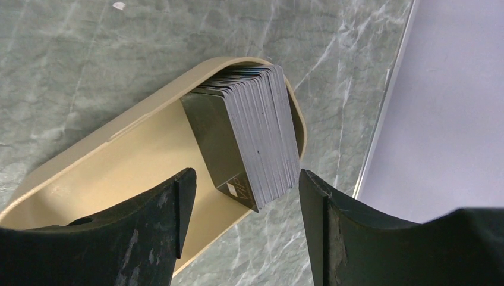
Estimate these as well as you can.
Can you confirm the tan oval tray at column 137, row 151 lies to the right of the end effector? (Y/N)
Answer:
N.
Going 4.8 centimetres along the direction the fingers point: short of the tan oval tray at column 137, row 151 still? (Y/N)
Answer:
N.
